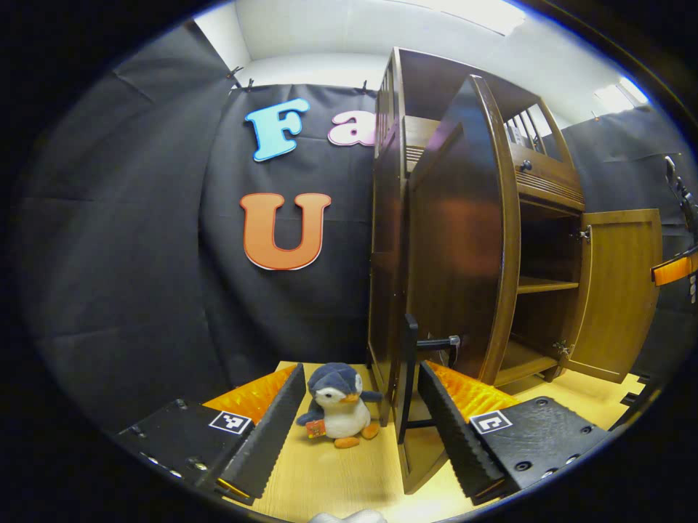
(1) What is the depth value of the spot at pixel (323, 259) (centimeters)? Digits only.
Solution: 77.4
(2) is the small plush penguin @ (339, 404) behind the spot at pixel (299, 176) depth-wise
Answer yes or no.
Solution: no
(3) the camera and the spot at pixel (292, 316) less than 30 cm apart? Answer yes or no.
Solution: no
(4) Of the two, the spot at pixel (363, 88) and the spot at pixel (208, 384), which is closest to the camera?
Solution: spot at pixel (208, 384)
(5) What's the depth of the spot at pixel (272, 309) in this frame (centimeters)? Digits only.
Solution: 75.1
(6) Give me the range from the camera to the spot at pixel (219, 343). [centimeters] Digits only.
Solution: 71.9
